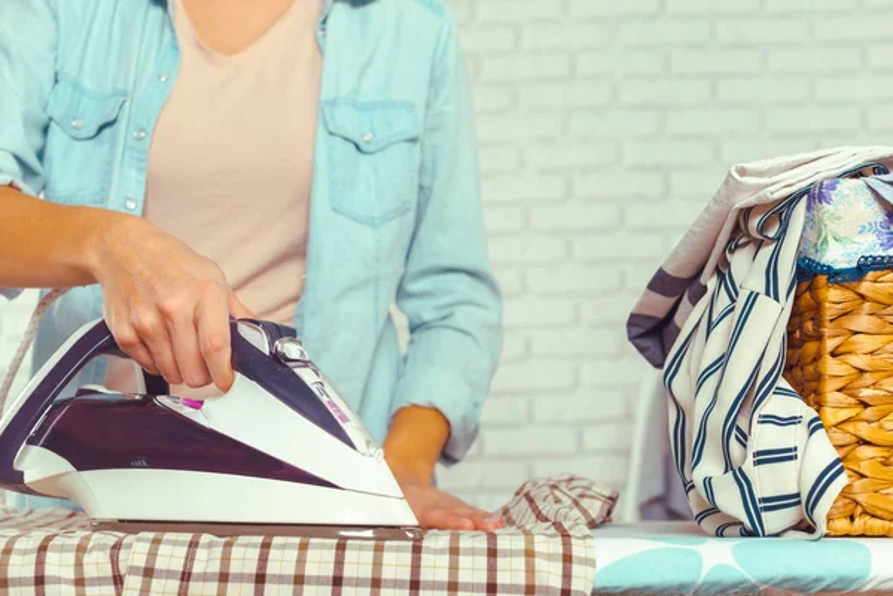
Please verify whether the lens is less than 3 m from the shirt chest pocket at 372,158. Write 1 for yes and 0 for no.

1

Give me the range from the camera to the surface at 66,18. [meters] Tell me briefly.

Maybe 1.57 m.

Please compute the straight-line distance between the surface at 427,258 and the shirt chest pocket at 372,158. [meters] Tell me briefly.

approx 0.12 m

